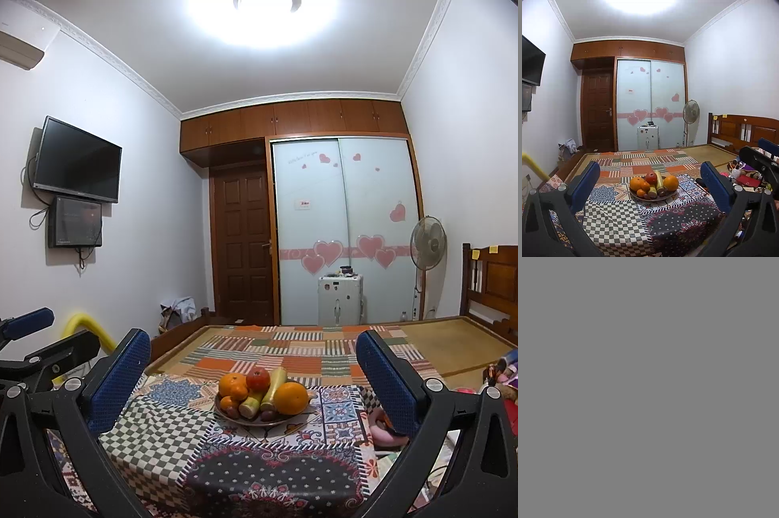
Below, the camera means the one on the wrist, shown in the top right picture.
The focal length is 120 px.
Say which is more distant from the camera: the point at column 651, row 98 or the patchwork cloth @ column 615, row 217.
The point at column 651, row 98

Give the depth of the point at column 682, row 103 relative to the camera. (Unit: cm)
Approximately 251.6 cm

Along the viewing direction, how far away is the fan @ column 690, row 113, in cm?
Approximately 201.7 cm

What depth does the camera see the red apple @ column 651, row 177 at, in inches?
Approximately 17.3 in

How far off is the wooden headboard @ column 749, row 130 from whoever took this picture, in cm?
Approximately 109.0 cm

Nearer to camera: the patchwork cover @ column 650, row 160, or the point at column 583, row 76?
The patchwork cover @ column 650, row 160

